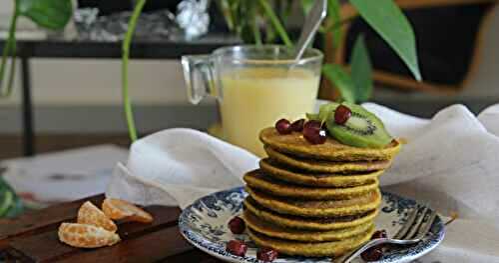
> Does the glass pitcher at (253, 87) lie beyond 2 meters of the camera?
No
> Camera-to-kiwi slice at (358, 128) range? A rough figure will do.
0.89 meters
> Let me know the depth of the orange segment at (86, 236). A rough figure will do.
0.94 meters
> How far from the camera would you say the pancake at (324, 148) is? A rough figure will do.
0.87 meters
> Where along the depth axis is the surface at (130, 216), counting from the camera? A rough figure will do.
1.00 meters
